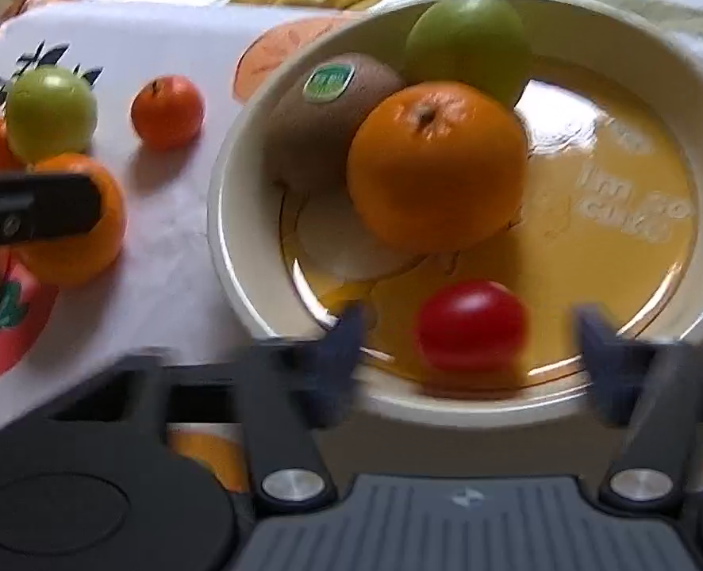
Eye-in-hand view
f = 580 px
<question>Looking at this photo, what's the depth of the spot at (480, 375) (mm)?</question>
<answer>175 millimeters</answer>
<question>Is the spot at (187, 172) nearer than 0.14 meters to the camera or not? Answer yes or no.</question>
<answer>No</answer>
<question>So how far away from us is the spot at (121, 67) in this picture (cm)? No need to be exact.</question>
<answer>34 centimeters</answer>
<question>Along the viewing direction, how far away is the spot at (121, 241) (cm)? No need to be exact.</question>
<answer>26 centimeters</answer>
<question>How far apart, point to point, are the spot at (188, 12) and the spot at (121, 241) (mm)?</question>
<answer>187 millimeters</answer>
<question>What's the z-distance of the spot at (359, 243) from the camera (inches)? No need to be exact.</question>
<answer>9 inches</answer>
